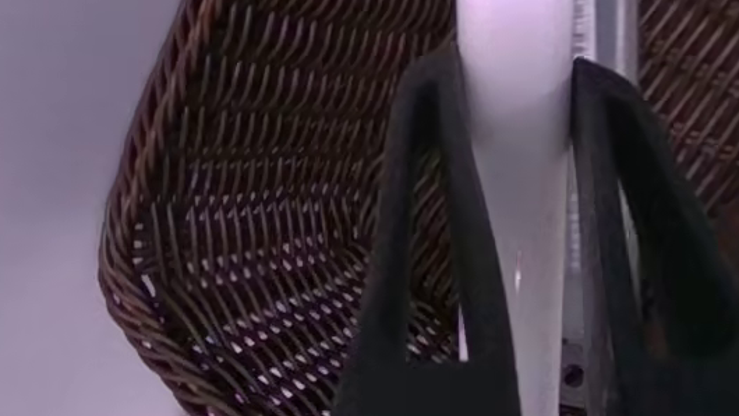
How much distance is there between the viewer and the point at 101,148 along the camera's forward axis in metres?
0.30

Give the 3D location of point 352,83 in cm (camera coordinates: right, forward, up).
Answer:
(-0.6, 33.3, 4.7)

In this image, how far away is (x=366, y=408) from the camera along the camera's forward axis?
3.80 inches

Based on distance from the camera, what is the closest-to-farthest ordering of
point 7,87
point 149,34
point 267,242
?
point 7,87
point 149,34
point 267,242

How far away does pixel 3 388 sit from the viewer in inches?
14.05

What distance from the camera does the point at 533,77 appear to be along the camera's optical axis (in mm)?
139

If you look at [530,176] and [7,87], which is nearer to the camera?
[530,176]

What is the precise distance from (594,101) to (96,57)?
7.20 inches

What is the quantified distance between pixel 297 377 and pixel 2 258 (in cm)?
10.5

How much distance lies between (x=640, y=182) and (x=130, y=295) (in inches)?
8.71

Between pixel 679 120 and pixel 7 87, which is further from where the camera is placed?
pixel 679 120

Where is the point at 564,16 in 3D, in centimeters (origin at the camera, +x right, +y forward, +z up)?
(3.1, 13.7, 3.0)

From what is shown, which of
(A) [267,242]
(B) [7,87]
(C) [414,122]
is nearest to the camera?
(C) [414,122]

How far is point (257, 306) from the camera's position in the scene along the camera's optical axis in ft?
1.09

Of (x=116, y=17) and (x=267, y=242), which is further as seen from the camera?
(x=267, y=242)

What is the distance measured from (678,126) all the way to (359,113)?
0.12 metres

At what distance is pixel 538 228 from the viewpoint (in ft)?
0.51

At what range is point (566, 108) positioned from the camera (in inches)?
5.71

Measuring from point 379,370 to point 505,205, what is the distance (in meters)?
0.06

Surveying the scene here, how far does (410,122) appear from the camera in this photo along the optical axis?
0.458 feet

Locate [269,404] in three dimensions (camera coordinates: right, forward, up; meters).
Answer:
(-0.032, 0.306, -0.063)

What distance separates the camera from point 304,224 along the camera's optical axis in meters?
0.36

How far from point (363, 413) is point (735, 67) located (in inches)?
8.69
